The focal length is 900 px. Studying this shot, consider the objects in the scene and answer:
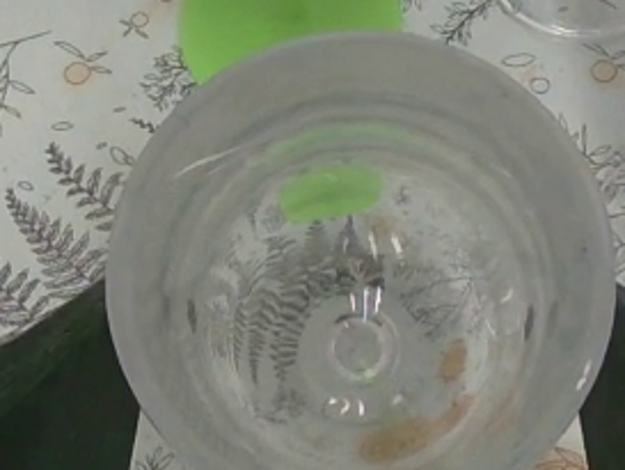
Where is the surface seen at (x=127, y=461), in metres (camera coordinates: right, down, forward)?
(-0.028, 0.034, 0.139)

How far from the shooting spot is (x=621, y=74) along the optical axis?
0.294 meters

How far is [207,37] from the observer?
303 millimetres

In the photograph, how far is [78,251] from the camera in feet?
0.957

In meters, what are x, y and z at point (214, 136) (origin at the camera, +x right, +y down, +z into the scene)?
(-0.014, -0.014, 0.128)

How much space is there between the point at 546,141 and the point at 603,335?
2.7cm

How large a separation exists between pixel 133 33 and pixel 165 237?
19.4 cm

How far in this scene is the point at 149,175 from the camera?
12.7 cm

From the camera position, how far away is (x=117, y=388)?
132mm

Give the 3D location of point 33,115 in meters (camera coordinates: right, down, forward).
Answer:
(-0.093, -0.040, 0.302)

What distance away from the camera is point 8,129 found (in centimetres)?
30.1

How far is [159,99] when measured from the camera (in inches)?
11.85

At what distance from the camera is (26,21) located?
1.014 ft

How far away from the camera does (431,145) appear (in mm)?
132

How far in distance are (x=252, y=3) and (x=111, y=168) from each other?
0.240 ft

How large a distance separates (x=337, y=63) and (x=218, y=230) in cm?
3.1

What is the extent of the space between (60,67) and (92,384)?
20.7cm
